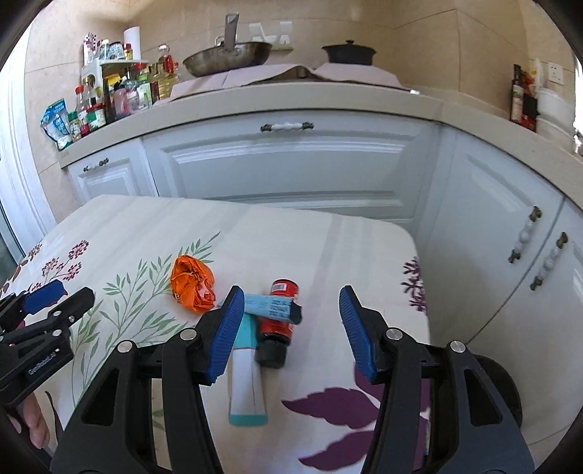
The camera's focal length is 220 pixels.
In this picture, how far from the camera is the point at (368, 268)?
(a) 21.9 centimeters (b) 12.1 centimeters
(a) 21.9 centimeters
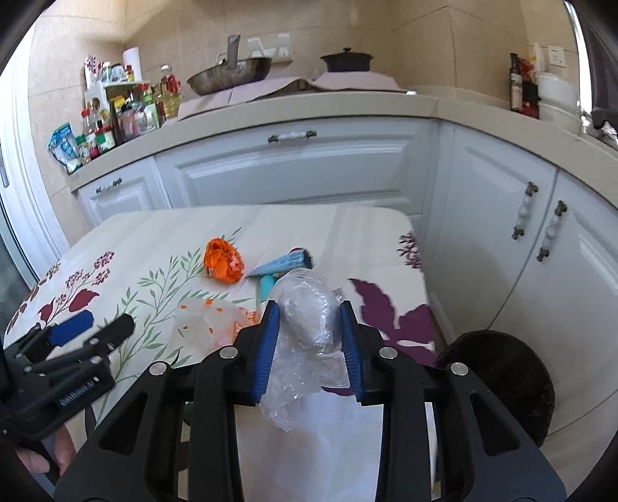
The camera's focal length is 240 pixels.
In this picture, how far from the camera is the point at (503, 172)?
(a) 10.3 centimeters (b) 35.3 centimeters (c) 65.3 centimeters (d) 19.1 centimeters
(b) 35.3 centimeters
